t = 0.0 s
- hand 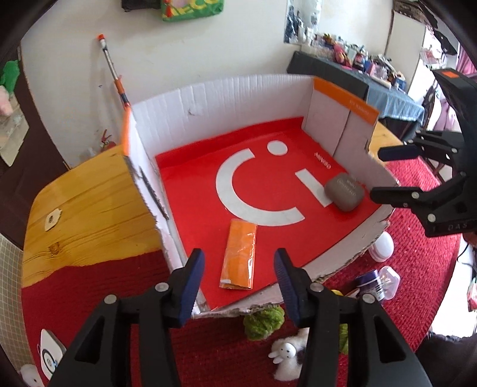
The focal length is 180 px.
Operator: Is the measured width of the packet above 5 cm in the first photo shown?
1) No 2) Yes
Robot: 1
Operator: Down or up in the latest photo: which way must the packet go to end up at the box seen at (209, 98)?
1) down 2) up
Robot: 2
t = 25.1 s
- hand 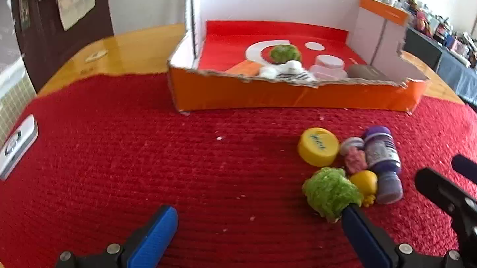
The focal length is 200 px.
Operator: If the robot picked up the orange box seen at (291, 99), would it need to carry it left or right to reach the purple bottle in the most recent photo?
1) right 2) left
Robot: 1
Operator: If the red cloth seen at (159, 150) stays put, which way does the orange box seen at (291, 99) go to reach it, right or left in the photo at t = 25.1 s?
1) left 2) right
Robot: 1
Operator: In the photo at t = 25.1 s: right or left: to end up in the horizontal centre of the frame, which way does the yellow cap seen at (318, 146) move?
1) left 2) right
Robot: 1
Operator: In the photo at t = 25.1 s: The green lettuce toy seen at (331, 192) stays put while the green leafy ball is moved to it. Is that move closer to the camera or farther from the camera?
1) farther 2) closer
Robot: 2
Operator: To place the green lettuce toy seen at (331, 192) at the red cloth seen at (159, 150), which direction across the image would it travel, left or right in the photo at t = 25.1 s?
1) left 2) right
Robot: 1
